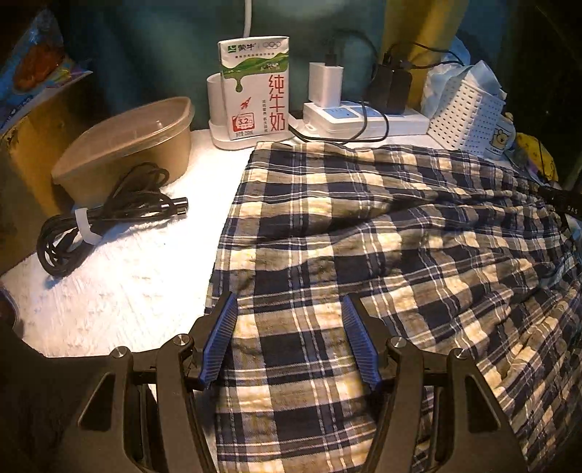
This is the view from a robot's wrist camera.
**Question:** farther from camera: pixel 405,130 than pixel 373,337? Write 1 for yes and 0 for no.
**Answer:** 1

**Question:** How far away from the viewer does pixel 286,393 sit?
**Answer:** It's about 9.0 centimetres away.

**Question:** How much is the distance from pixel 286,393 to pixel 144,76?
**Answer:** I get 32.9 centimetres.

